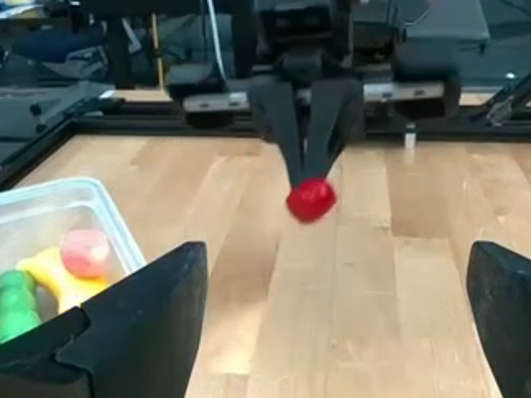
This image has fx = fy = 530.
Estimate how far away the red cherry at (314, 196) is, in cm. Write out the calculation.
Physical span ≈ 2.3 cm
Endpoints: (294, 214), (329, 184)
Span in pixels = √((329 - 294)² + (214 - 184)²) = 46 px
Distance = focal length × physical span / span in pixels = 530 × 2.3 / 46 = 26.5 cm
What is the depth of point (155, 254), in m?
0.434
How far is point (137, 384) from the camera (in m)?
0.072
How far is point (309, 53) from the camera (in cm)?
33.3
